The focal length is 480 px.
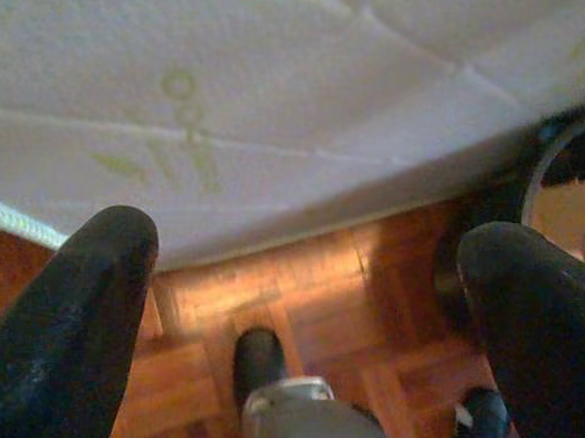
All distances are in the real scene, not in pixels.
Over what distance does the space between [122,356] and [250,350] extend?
0.560 meters

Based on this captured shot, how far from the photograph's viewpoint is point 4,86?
0.538 feet

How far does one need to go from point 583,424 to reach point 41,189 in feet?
0.859

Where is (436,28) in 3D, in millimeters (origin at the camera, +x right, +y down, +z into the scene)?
(68, -91, 223)

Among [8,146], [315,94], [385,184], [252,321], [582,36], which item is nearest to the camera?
[8,146]

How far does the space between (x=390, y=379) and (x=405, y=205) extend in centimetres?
24.7

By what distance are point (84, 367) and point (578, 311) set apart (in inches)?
2.81

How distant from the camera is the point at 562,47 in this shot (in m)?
0.306

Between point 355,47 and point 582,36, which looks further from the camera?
point 582,36

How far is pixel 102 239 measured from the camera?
3.19 inches

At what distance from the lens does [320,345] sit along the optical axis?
2.134 feet

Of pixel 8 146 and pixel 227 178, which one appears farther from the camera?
pixel 227 178

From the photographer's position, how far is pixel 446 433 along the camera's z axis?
2.114 ft

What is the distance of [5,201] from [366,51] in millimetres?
207

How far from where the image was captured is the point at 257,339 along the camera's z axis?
2.067 feet

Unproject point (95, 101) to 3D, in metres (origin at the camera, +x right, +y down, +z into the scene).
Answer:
(-0.082, -0.049, 0.190)

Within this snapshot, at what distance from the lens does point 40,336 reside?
0.195 feet

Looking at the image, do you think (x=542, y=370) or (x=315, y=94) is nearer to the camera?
(x=542, y=370)

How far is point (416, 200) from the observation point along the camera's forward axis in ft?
2.276

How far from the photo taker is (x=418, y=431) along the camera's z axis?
642mm

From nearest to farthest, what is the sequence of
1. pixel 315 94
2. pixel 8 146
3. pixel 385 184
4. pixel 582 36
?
pixel 8 146
pixel 315 94
pixel 582 36
pixel 385 184

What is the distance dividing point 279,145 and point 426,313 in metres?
0.455

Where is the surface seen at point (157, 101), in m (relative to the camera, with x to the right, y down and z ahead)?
(-0.060, -0.052, 0.205)
